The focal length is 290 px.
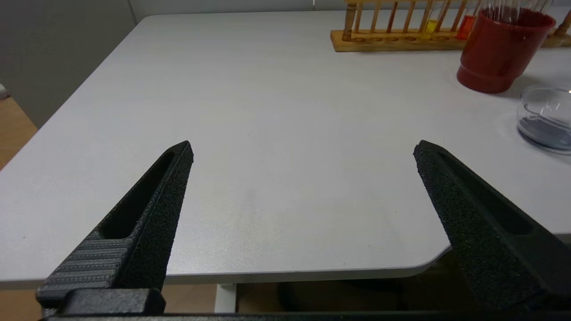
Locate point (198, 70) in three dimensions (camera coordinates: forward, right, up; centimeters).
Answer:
(44.0, -12.9, 13.5)

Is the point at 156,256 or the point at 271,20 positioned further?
the point at 271,20

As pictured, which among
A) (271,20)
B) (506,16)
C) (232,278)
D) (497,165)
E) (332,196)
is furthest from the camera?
(271,20)

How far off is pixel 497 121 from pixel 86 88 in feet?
1.801

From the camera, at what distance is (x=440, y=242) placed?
234 millimetres

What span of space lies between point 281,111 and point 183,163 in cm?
25.8

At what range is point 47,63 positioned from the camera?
30.16 inches

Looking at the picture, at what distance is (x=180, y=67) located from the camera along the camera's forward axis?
446 millimetres

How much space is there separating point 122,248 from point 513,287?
97mm

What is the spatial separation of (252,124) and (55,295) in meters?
0.292

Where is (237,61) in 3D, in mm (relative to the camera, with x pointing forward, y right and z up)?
(455, -71, 154)

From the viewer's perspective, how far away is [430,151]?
115 millimetres

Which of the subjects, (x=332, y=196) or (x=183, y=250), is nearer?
(x=183, y=250)

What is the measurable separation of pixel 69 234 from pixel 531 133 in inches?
18.37

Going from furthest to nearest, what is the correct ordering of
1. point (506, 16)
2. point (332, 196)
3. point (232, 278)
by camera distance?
point (506, 16)
point (332, 196)
point (232, 278)

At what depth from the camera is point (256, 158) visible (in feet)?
1.000

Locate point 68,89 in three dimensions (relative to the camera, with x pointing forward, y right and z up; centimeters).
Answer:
(82.3, -62.0, 19.9)

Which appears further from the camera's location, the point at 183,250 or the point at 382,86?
the point at 382,86

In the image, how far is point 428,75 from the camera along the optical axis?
1.364 feet

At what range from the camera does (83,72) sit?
2.562 ft

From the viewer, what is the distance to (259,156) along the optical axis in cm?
30.7

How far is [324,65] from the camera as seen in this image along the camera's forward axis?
0.440 m

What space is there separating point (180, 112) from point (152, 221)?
0.305 m
